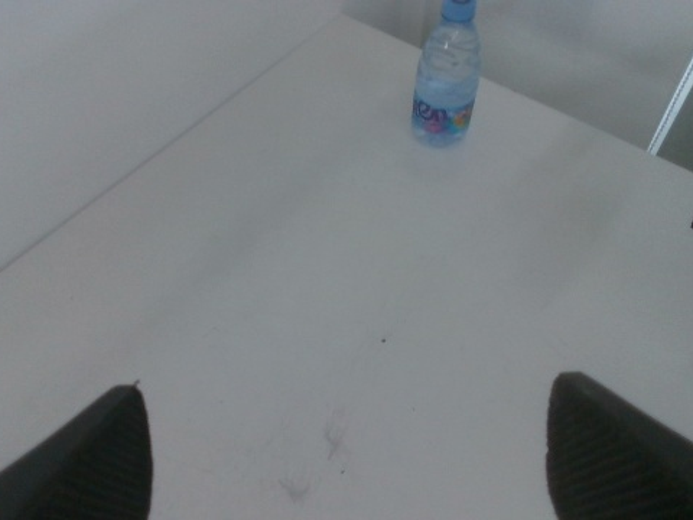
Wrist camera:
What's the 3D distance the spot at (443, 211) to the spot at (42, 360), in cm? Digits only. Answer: 41.8
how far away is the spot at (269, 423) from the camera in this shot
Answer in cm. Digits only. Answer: 55.8
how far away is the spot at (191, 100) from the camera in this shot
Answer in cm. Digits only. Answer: 75.8
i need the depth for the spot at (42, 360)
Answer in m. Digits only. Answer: 0.606
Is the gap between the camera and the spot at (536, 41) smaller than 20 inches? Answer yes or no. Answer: no
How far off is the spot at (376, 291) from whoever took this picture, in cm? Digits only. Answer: 63.0
